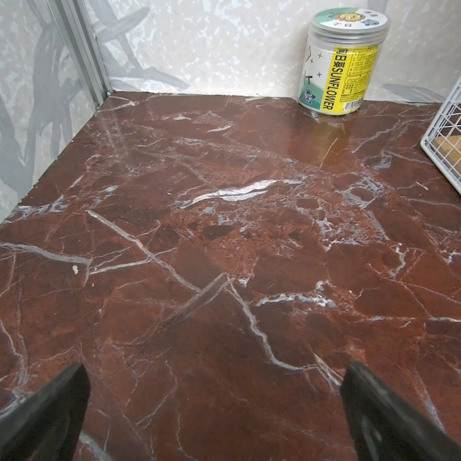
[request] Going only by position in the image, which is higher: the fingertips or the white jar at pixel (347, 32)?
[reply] In the image, the white jar at pixel (347, 32) appears higher than the fingertips.
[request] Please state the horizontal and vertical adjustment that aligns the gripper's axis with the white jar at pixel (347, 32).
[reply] The alignment correction needed for the white jar at pixel (347, 32) in the gripper frame is 5.5 inches right and 5.4 inches up.
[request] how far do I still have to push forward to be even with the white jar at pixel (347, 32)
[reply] 10.4 inches along the approach axis.
